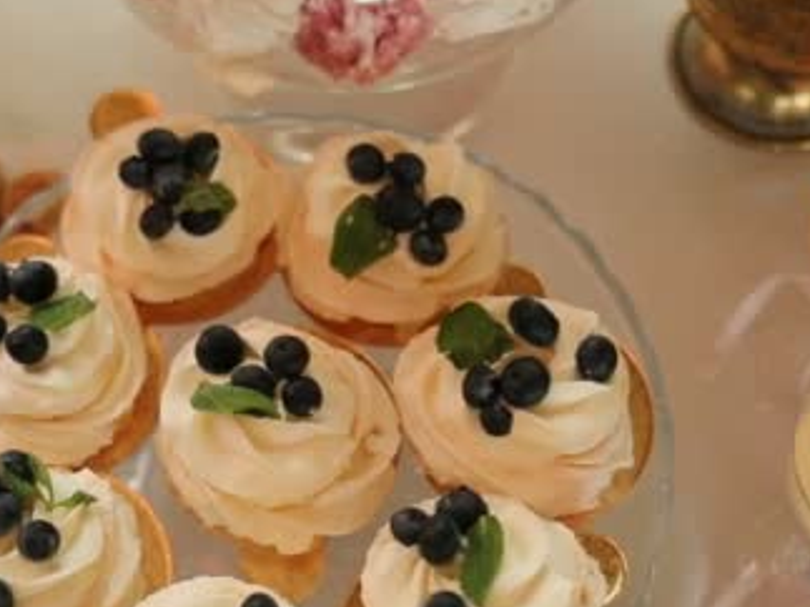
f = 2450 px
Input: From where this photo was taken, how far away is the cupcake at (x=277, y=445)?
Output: 69.4 cm
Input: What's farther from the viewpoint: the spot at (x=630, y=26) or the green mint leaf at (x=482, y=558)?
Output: the spot at (x=630, y=26)
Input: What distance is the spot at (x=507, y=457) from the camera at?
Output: 69.3 cm
